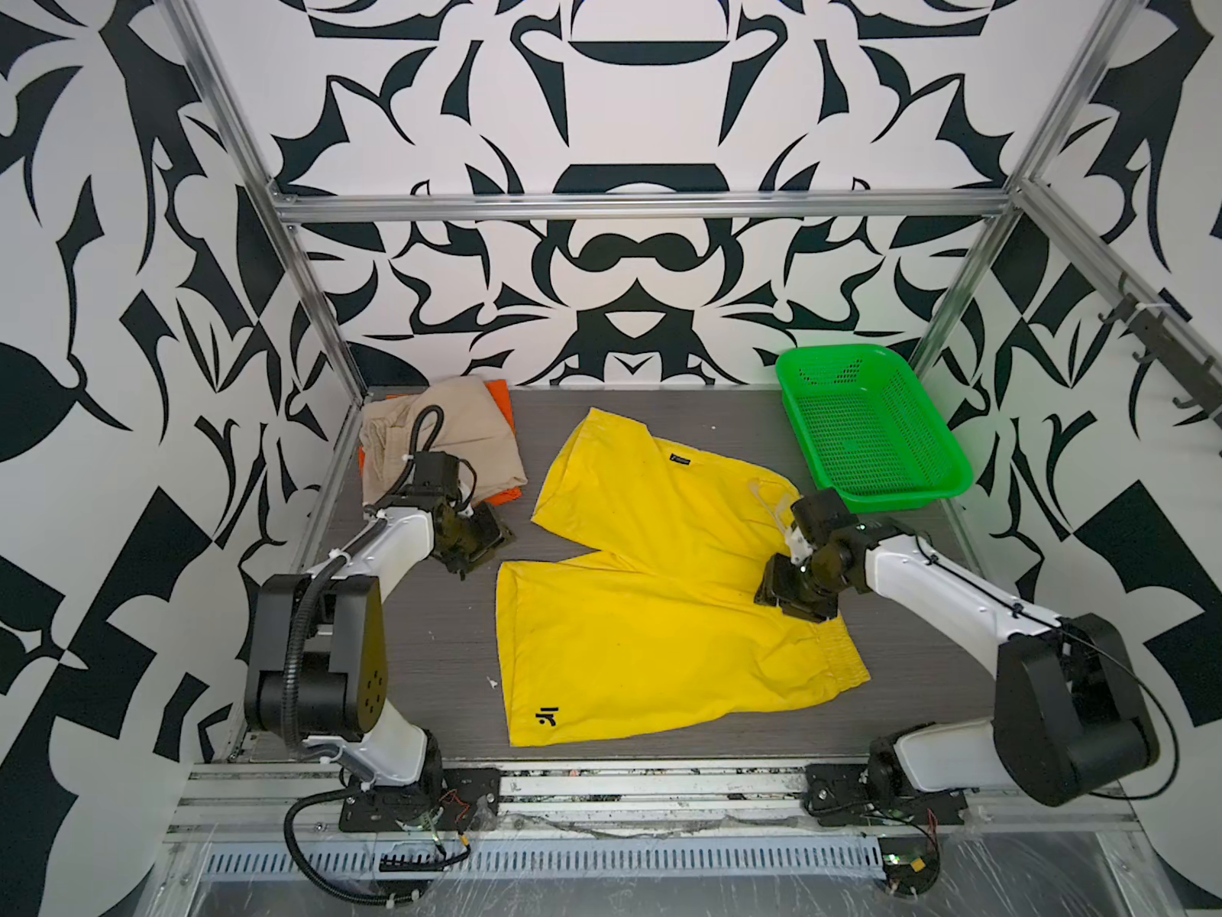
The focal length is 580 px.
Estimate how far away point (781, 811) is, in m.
0.747
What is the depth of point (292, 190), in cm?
95.9
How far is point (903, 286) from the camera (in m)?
1.106
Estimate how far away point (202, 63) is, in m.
0.785
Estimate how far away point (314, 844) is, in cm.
71.9
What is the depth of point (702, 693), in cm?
81.6
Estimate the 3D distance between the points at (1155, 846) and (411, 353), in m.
1.388
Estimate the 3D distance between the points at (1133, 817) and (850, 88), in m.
1.056
